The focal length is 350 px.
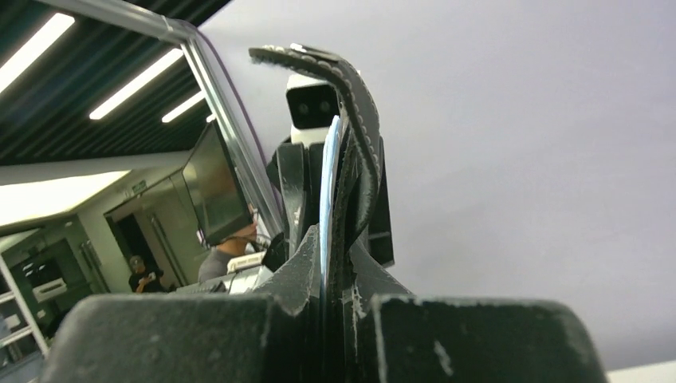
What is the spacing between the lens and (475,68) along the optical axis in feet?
1.934

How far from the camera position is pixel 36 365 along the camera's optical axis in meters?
2.637

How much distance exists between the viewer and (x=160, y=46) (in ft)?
8.595

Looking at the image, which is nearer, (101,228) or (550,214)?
(550,214)

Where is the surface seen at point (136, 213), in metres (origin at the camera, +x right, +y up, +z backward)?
(-2.851, -0.295, -4.892)

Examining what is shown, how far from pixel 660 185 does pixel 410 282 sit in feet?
1.442

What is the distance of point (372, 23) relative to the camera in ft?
2.076

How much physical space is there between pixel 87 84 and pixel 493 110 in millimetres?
3072

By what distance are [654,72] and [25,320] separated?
12.543ft

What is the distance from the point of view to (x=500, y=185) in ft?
2.014

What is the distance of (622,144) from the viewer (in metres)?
0.539

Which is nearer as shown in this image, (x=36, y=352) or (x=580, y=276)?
(x=580, y=276)

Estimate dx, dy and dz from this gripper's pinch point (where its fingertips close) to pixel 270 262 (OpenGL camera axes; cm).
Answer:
(-7.3, -6.2, -24.3)

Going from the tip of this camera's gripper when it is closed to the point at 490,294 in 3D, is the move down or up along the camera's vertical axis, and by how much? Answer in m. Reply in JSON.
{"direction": "down", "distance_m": 0.177}

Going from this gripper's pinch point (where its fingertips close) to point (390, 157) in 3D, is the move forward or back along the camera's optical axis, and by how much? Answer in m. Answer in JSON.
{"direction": "forward", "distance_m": 0.523}

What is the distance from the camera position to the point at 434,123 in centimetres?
63.1

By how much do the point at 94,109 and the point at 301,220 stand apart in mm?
3570

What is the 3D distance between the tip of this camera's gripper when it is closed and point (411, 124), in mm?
536

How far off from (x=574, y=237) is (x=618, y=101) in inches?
8.96

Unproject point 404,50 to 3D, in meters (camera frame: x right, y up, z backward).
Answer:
(0.124, 0.258, -0.623)

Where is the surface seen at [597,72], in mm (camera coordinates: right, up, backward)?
(407, 188, -532)

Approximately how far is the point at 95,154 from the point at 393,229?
167.01 inches

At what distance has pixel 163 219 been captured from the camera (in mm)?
4814

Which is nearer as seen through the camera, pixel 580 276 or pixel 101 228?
pixel 580 276

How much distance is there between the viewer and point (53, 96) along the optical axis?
2.581 meters

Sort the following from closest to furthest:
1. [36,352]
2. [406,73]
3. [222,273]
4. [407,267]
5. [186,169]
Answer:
1. [406,73]
2. [407,267]
3. [186,169]
4. [222,273]
5. [36,352]

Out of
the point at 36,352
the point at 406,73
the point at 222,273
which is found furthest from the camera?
the point at 36,352
